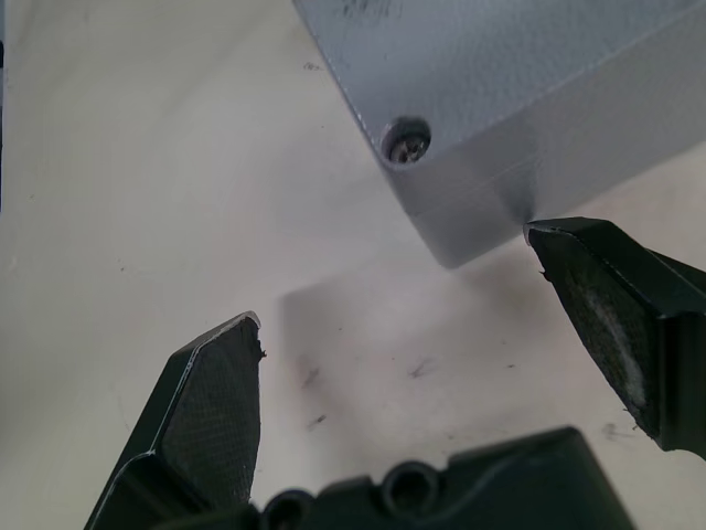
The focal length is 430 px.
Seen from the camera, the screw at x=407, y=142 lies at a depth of 6.8 cm.
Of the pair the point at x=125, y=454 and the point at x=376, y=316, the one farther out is the point at x=376, y=316.
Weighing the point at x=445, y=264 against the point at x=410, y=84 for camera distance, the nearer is the point at x=410, y=84.
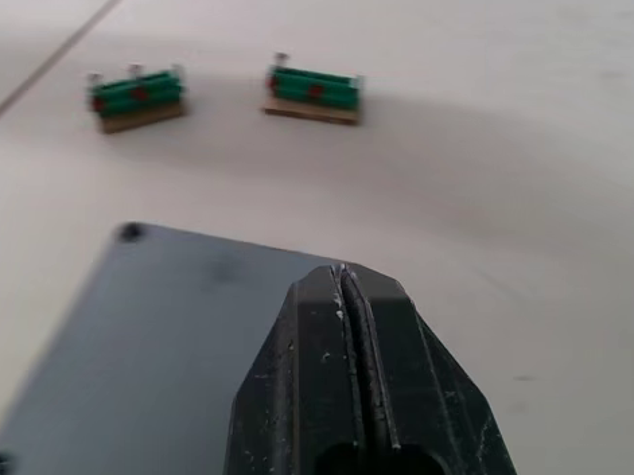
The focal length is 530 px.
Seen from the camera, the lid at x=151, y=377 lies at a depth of 12.1 cm.
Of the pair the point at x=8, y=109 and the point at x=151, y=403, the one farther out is the point at x=8, y=109.
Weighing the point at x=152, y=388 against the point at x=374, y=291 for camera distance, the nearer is the point at x=374, y=291.
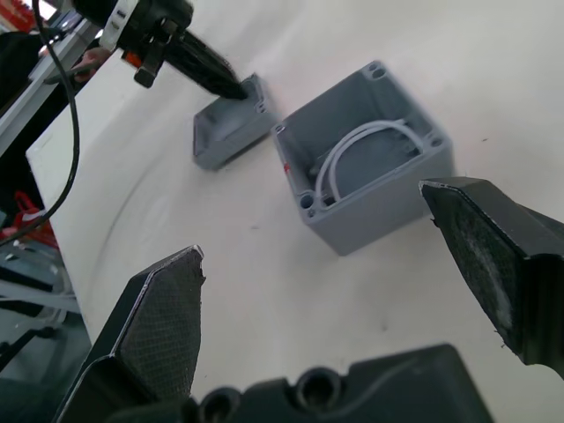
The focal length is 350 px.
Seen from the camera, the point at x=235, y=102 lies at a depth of 30.4 cm.
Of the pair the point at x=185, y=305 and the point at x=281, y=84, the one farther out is the point at x=281, y=84.
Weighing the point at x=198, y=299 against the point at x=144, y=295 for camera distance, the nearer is the point at x=144, y=295.
